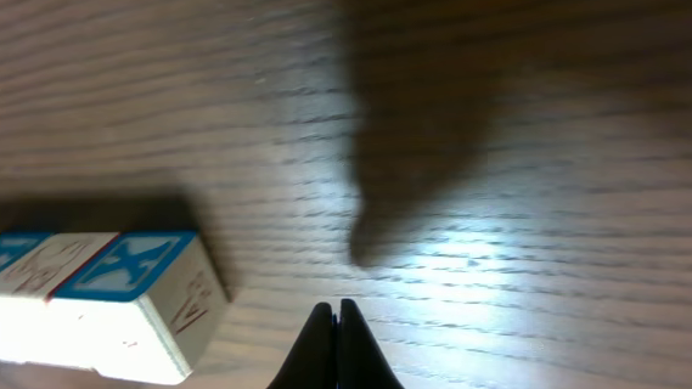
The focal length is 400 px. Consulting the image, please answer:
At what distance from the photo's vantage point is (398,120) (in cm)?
8.3

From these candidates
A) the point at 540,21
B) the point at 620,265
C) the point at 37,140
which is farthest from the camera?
the point at 37,140

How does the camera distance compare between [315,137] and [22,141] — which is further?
[22,141]

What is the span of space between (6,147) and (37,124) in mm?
20

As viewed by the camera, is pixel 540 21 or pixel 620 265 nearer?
pixel 540 21

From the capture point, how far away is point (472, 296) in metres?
0.10

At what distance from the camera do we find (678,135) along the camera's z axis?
7.2 centimetres

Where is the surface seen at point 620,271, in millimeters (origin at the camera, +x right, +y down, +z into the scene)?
(60, 17, 89)

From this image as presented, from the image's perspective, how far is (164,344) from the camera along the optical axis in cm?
9.2

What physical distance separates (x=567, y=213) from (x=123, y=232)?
123 mm

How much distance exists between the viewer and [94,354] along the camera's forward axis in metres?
0.10

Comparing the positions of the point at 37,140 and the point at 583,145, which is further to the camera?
the point at 37,140

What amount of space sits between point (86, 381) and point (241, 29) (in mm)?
201

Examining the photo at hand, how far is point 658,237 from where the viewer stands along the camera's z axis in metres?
0.08

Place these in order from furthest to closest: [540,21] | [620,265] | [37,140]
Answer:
[37,140]
[620,265]
[540,21]

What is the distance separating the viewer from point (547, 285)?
9.5 centimetres

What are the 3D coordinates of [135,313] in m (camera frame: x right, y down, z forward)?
(-0.048, 0.027, 0.088)

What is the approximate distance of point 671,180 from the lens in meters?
0.08

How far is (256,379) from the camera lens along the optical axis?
0.15 m

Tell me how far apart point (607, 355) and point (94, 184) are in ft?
0.49

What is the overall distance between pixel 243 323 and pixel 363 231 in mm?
62

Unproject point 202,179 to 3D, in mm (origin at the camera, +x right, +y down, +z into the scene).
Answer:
(-39, -4, 104)

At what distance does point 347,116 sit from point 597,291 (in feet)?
0.23
